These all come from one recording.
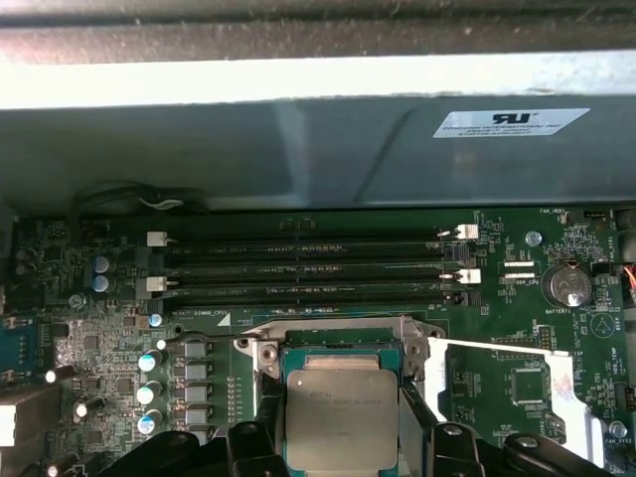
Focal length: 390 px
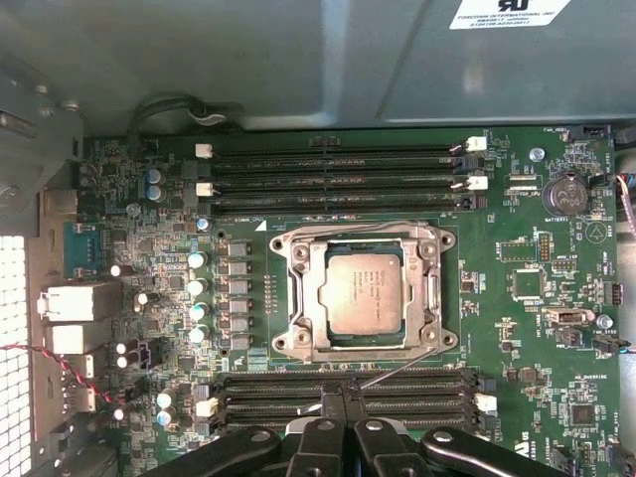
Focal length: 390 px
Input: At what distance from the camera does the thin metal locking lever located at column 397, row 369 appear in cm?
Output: Roughly 21.7 centimeters.
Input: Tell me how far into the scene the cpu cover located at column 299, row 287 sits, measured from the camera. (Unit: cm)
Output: It's roughly 21.5 centimeters from the lens.
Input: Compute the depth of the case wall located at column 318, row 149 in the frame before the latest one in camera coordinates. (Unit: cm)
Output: That's 11.2 centimeters.
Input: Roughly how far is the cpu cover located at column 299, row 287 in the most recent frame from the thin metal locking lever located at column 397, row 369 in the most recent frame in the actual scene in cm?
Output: approx 7.1 centimeters
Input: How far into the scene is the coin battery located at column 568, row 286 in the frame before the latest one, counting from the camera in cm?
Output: It's 18.9 centimeters away.
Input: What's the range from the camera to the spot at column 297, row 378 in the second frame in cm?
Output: Approximately 21.7 centimeters.
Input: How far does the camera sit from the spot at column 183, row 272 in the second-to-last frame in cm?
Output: I'd estimate 19.1 centimeters.
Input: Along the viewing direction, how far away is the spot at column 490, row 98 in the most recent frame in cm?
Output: I'd say 18.4 centimeters.
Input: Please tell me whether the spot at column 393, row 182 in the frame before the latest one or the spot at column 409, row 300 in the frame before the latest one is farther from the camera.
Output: The spot at column 409, row 300 in the frame before the latest one lies farther out.
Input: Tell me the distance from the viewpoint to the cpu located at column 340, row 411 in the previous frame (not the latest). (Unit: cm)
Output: Its depth is about 14.8 centimeters.
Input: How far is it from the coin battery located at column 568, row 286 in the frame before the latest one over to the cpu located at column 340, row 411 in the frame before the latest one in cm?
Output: 12.8 centimeters
